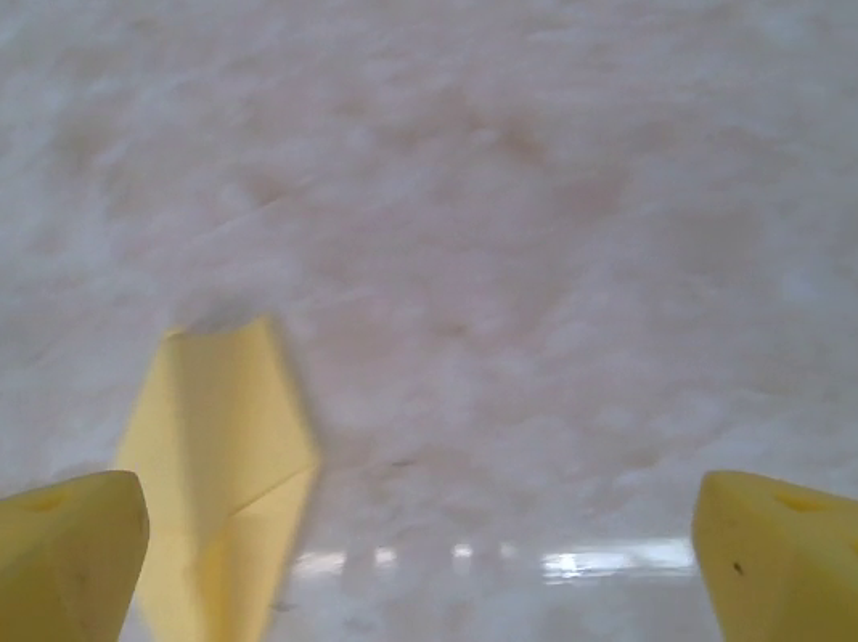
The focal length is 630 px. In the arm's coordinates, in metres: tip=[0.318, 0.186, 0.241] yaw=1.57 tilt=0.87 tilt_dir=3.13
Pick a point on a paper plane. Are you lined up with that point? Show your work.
Paper plane: at (217, 482)
Where the gripper would land if it went straight down: (412, 530)
Error right in the image: about -0.097 m
Error up in the image: about 0.023 m
Image right, in the arm's axes = (cos(yaw), sin(yaw)) = (cos(1.57), sin(1.57)) = (0.001, 1.000)
Image up, in the arm's axes = (-sin(yaw), cos(yaw)) = (-1.000, 0.001)
Move = error right * image right + error up * image up = -0.097 * (0.001, 1.000) + 0.023 * (-1.000, 0.001) = (-0.023, -0.097) m
Target = tip + move = (0.318, 0.186) + (-0.023, -0.097) = (0.295, 0.089) m
Length of the move = sqrt((-0.023)^2 + (-0.097)^2) = 0.100 m
Lined up (within 0.02 m)? 0.100 >= 0.02, so no
